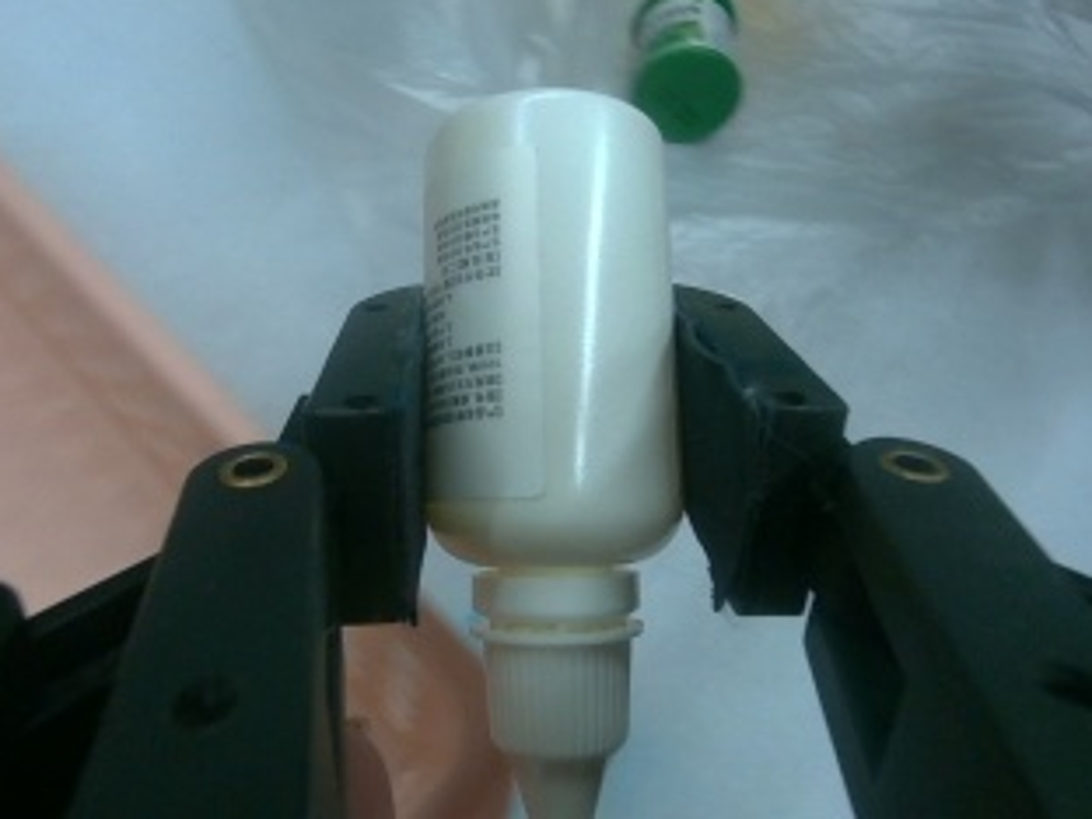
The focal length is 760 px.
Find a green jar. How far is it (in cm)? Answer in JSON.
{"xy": [691, 50], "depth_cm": 26.1}
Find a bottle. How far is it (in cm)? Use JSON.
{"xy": [551, 313], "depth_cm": 7.7}
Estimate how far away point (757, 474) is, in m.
0.066
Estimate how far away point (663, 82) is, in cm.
27.0
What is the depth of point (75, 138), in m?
0.263
